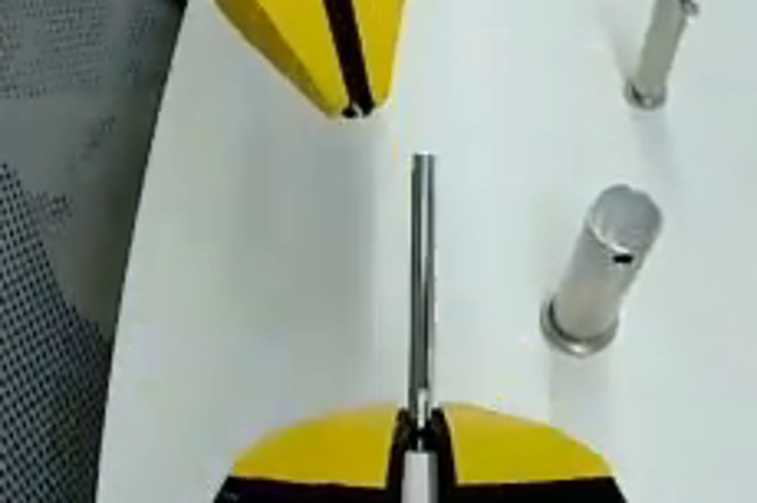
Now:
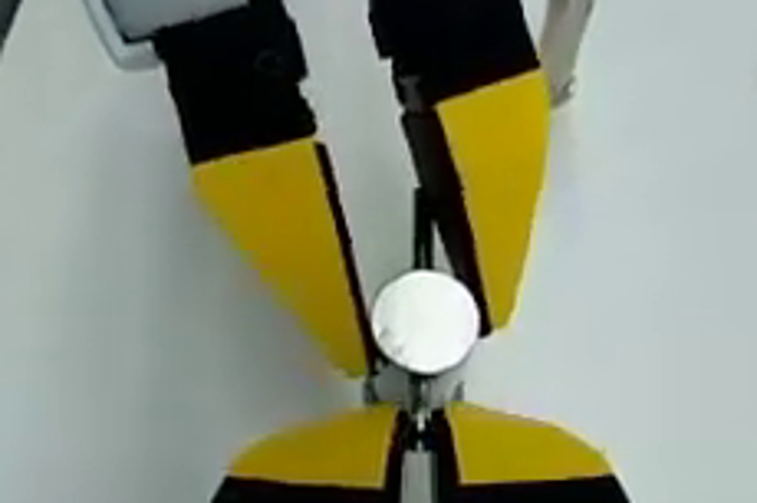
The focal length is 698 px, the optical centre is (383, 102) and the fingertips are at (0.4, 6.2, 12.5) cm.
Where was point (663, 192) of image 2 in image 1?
[742, 170]
